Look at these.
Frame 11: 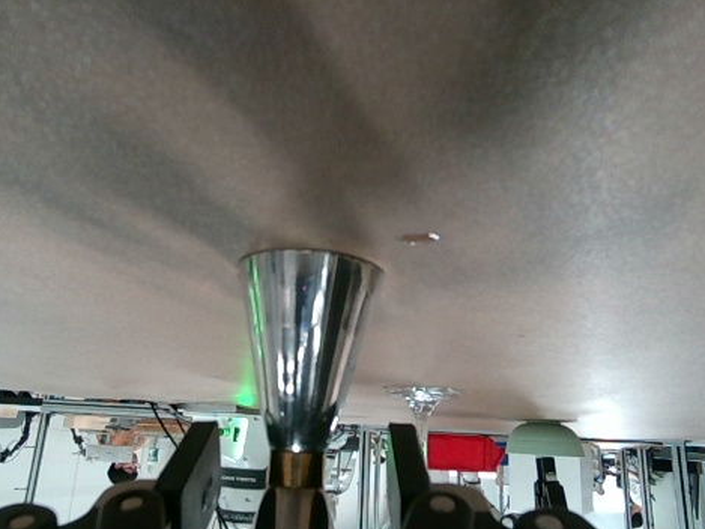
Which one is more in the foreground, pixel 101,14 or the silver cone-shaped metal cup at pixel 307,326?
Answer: Pixel 101,14.
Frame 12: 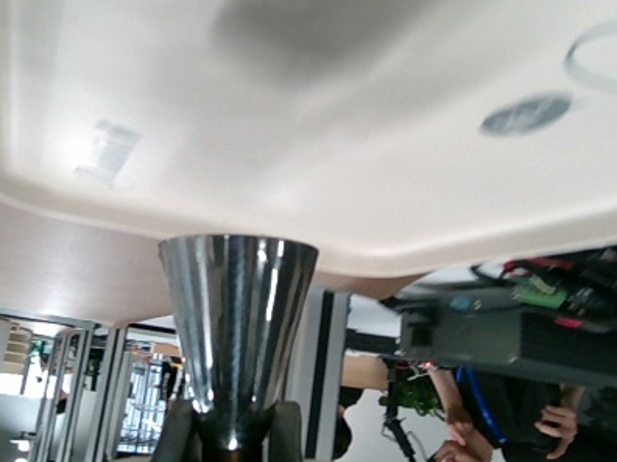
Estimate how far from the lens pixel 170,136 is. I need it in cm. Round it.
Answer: 21 centimetres.
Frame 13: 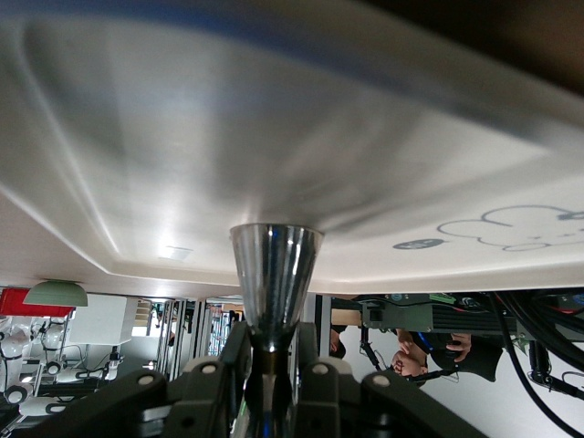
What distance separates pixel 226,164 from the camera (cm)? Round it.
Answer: 9 centimetres.
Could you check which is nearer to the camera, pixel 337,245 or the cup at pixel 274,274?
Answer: The cup at pixel 274,274.
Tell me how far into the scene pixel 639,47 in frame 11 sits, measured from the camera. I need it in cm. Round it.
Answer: 7 centimetres.
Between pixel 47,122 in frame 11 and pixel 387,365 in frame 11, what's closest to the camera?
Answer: Pixel 47,122 in frame 11.
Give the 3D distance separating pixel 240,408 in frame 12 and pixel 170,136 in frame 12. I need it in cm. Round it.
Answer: 11 centimetres.
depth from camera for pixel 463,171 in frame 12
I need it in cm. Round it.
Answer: 21 centimetres.
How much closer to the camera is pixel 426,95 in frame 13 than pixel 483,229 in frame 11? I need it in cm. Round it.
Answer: 7 centimetres.
